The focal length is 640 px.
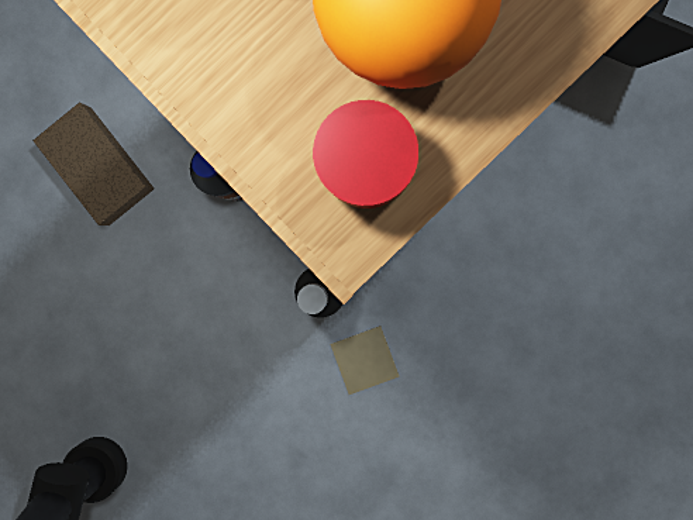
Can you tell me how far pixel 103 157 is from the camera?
857 mm

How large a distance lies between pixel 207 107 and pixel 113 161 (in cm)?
63.5

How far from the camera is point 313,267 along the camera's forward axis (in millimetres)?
277

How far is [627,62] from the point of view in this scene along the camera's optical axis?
83.9 cm

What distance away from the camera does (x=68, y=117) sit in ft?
2.814

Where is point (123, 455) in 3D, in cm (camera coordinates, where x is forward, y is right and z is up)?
(89.7, -30.6, -26.7)

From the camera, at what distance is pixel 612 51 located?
818 millimetres

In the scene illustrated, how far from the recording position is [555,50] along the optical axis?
0.269 m

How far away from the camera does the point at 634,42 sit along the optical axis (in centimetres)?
74.2

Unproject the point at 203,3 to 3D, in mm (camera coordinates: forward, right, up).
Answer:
(276, -62, 112)

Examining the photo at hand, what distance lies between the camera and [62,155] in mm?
860

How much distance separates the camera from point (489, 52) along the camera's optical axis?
270mm

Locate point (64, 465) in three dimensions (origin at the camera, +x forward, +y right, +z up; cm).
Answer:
(80.7, -34.8, -25.2)
